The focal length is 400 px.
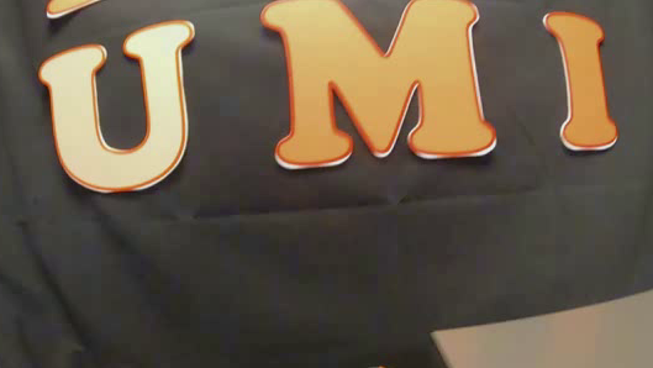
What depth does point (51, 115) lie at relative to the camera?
1.941 feet

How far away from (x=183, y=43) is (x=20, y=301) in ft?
2.128

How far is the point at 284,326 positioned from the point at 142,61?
0.561 meters

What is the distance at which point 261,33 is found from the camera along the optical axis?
58.5 centimetres

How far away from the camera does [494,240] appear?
2.078 feet

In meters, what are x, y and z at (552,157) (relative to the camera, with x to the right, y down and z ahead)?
(0.390, -0.060, 0.619)

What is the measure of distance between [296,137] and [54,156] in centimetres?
43.1

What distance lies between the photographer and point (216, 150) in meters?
0.603

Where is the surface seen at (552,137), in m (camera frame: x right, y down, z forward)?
(0.390, -0.099, 0.617)

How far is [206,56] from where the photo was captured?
0.585 metres

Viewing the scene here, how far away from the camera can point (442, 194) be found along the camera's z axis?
62.1 cm

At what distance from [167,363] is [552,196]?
78.0cm

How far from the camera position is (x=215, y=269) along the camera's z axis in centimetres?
62.5

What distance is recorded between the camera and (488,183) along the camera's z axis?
62.2 cm

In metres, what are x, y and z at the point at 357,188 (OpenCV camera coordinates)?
(0.047, 0.007, 0.616)

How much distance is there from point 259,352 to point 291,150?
0.403 metres

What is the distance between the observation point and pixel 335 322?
2.102ft

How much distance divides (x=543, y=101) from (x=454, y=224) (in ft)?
0.947
